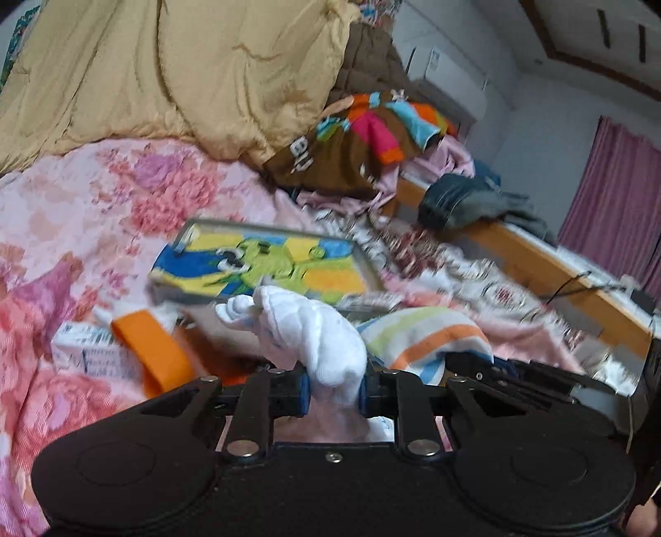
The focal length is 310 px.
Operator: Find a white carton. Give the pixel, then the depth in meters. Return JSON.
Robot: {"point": [86, 351], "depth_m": 0.222}
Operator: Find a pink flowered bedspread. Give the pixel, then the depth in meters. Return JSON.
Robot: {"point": [103, 198], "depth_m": 0.499}
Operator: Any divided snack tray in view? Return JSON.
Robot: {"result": false}
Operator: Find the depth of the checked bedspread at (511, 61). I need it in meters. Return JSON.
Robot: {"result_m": null}
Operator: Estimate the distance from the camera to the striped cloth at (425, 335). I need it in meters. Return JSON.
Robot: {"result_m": 0.223}
